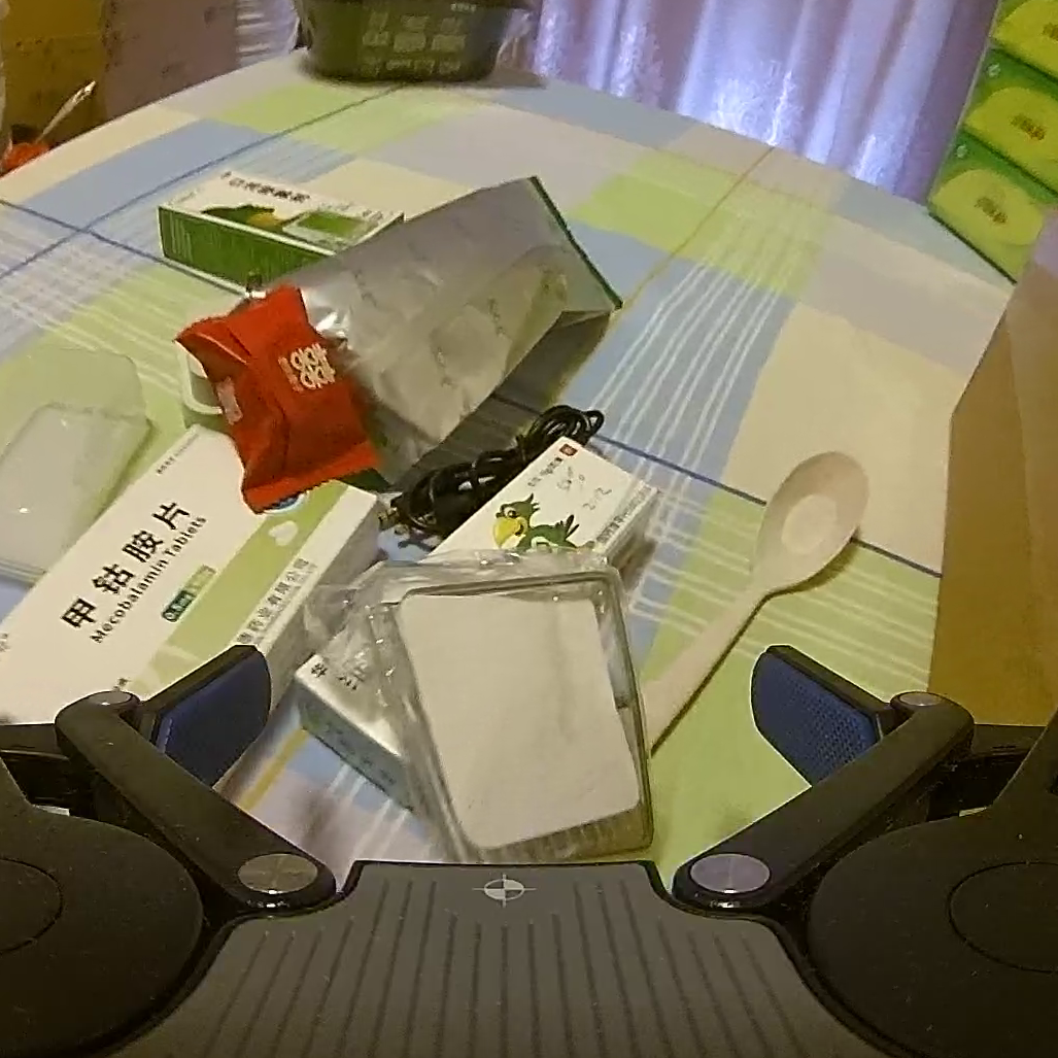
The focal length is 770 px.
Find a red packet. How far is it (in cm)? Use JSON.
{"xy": [289, 407], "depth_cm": 22.2}
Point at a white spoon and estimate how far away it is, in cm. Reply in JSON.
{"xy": [816, 509], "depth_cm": 27.4}
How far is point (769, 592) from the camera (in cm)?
25.1
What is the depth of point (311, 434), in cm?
22.8
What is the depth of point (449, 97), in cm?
57.9
